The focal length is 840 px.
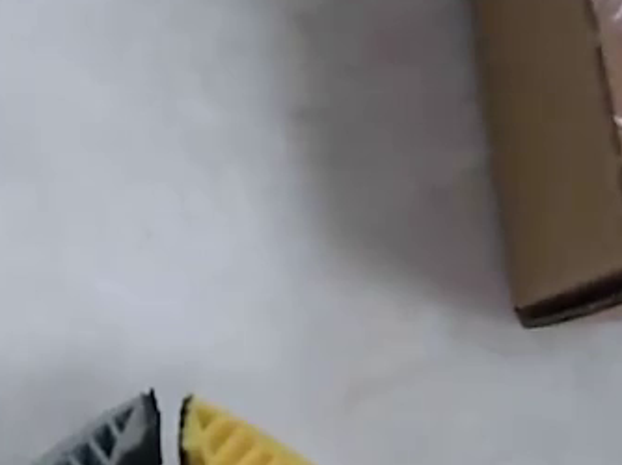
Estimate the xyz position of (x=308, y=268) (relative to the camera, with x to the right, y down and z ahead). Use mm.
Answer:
(-1, 6, 150)

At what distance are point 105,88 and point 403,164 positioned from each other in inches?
2.25

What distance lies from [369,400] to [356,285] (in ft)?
0.066

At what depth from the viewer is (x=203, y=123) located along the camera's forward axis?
6.11 inches

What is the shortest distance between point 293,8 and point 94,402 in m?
0.082

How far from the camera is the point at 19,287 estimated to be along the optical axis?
0.146 metres

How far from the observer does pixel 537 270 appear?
0.454 ft

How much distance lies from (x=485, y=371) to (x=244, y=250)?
47 millimetres

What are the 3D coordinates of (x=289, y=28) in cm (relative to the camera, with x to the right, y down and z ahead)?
(-0.4, -3.8, 16.1)

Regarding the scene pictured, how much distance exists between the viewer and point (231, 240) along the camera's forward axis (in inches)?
5.91

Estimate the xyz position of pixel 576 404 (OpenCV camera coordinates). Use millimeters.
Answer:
(46, 30, 152)

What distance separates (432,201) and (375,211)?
0.035 feet

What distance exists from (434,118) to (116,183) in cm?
6.0

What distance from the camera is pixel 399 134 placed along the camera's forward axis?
157 millimetres

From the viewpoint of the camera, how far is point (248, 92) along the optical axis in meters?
0.157

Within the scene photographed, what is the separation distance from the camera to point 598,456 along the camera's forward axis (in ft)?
0.492

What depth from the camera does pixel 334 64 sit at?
0.160m

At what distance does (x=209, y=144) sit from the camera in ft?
0.506
